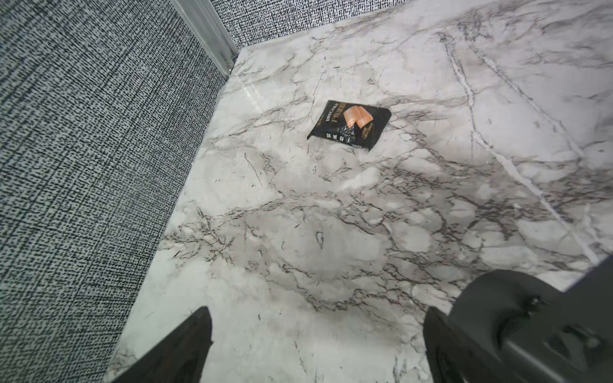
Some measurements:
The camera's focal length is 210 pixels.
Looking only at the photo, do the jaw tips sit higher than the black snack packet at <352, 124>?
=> No.
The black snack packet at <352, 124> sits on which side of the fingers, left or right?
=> To reach the black snack packet at <352, 124>, the hand has to go right.
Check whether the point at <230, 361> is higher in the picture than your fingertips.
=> No.
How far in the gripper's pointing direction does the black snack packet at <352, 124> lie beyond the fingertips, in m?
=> The black snack packet at <352, 124> lies ahead of the gripper tips, along the gripper axis, by 0.165 m.
